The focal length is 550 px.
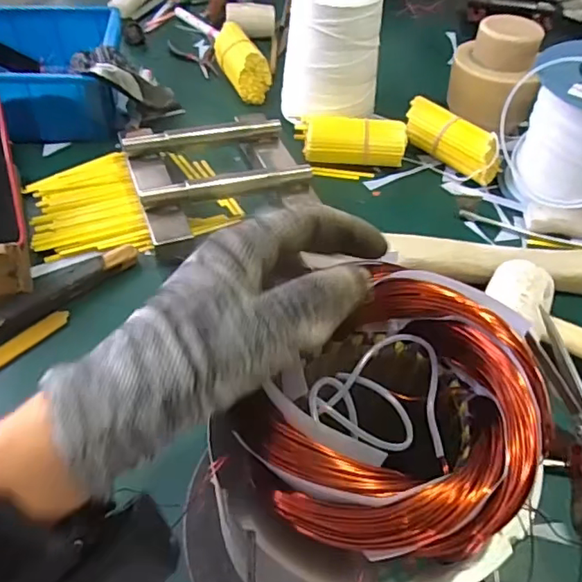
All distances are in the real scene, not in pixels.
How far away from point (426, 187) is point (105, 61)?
0.394 meters

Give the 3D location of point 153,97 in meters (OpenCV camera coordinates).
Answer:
(-0.174, -0.245, 0.700)

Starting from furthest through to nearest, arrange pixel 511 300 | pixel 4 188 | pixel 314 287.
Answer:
1. pixel 4 188
2. pixel 511 300
3. pixel 314 287

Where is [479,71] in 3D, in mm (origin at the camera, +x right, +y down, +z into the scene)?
(221, -257, 648)

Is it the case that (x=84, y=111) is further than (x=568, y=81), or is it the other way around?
(x=84, y=111)

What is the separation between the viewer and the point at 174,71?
0.800 meters

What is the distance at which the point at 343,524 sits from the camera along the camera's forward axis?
0.208 metres

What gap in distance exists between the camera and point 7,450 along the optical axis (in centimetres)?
17.6

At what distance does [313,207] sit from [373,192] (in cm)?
39.7

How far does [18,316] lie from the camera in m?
0.468

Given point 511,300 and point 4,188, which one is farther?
point 4,188

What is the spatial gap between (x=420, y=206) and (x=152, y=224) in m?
0.289

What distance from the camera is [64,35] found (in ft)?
2.453

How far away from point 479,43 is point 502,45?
0.032 m

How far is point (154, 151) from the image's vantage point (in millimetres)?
600

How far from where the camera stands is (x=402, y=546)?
0.677 feet

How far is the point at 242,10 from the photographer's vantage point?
0.846 meters

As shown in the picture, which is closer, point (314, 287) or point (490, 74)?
point (314, 287)

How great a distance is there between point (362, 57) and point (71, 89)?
1.094 ft

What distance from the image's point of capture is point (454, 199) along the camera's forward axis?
23.94 inches

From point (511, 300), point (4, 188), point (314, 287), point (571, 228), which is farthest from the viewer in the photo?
point (571, 228)

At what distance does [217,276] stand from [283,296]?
0.085 feet

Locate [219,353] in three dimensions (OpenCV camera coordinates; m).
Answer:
(-0.025, 0.021, 0.191)
